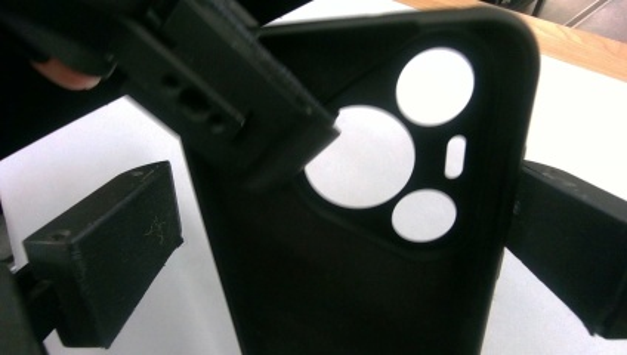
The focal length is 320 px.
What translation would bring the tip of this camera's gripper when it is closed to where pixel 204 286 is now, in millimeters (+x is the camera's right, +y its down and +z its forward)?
(-84, 69, 111)

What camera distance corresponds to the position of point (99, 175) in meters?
0.30

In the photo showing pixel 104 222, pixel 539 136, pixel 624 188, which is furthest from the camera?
pixel 539 136

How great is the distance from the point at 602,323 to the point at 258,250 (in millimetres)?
81

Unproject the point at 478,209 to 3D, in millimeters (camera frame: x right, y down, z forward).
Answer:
(39, 8, 76)

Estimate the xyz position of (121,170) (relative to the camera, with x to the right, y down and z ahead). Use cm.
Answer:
(-18.1, -0.6, 30.3)

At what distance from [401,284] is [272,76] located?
0.245ft

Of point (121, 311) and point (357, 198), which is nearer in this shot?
point (121, 311)

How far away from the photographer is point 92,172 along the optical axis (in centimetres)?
30.8

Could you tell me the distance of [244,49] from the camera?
0.192ft

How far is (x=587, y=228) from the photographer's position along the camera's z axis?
0.06m

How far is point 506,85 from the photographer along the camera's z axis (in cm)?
6.5

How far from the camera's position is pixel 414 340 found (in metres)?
0.09

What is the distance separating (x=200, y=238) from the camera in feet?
0.81

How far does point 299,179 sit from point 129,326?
19.9cm

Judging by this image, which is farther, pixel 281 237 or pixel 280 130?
pixel 281 237

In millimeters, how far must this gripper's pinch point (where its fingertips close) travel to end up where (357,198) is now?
141

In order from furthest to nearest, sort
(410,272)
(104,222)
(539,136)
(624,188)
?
1. (539,136)
2. (624,188)
3. (410,272)
4. (104,222)

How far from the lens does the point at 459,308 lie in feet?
0.28

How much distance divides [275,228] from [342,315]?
0.128ft

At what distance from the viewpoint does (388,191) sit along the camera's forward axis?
9.88 inches

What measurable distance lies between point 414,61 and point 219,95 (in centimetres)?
33.5

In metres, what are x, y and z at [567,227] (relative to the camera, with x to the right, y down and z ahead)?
(0.053, 0.010, 0.066)

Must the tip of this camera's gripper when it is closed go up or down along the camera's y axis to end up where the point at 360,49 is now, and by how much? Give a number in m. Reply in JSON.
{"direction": "up", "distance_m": 0.036}

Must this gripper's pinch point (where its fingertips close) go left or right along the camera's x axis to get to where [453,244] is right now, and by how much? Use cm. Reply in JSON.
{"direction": "right", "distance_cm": 2.6}

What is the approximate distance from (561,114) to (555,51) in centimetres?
13.5

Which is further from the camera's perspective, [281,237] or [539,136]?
[539,136]
